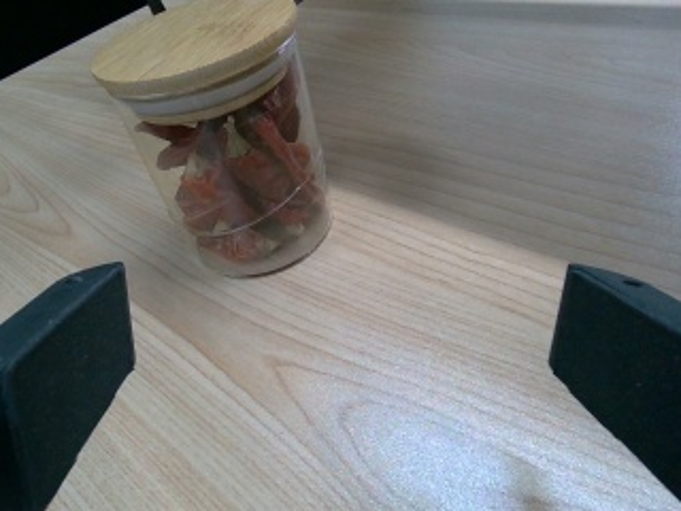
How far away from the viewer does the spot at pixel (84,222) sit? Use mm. 216 millimetres.
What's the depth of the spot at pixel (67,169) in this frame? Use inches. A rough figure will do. 10 inches.
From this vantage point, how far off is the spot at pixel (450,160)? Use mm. 201 millimetres.
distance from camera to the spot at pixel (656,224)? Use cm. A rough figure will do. 16 centimetres.
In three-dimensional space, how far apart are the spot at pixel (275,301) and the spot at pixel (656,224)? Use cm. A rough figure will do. 13 centimetres.
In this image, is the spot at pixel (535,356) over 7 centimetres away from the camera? Yes.
